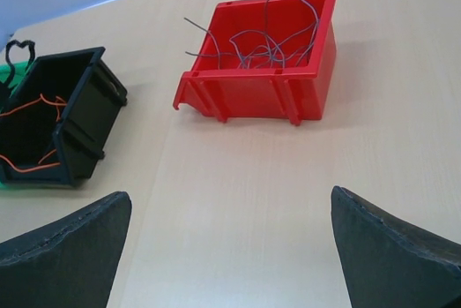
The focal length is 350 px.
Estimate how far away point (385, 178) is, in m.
0.307
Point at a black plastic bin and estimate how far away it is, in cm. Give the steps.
Position in the image: (78, 135)
Edges: (20, 183), (101, 59)
Apparent span = √((101 - 20)² + (183 - 59)²) = 148 px
Real span ≈ 18.3 cm
Depth = focal length × real span / apparent span = 350 × 18.3 / 148 = 43.3 cm
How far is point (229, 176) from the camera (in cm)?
36.6
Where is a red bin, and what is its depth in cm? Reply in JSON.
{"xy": [223, 89], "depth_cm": 35.8}
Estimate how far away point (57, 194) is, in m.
0.441
